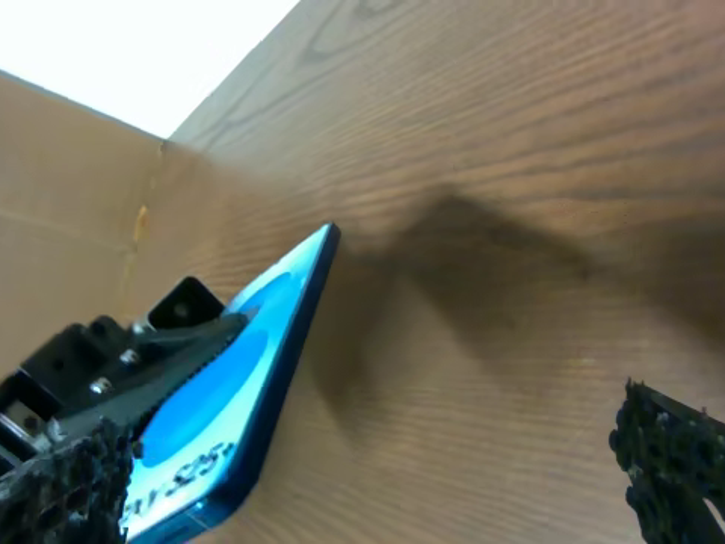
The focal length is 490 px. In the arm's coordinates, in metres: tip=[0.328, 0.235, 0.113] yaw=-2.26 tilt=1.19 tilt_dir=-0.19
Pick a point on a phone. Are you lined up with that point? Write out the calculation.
Phone: at (237, 380)
Going straight down, the gripper lands at: (639, 492)
Offset right in the image ≈ -0.053 m
Offset up in the image ≈ 0.026 m
Image right, in the arm's axes = (cos(yaw), sin(yaw)) = (cos(-2.26), sin(-2.26)) = (-0.636, -0.772)
Image up, in the arm's axes = (-sin(yaw), cos(yaw)) = (0.772, -0.636)
Move = offset right × image right + offset up × image up = -0.053 × (-0.636, -0.772) + 0.026 × (0.772, -0.636) = (0.054, 0.024) m
Target = tip + move = (0.328, 0.235) + (0.054, 0.024) = (0.382, 0.259) m
Distance to move = √(0.054² + 0.024²) = 0.059 m
Lined up (within 0.02 m)? 0.059 ≥ 0.02, so no
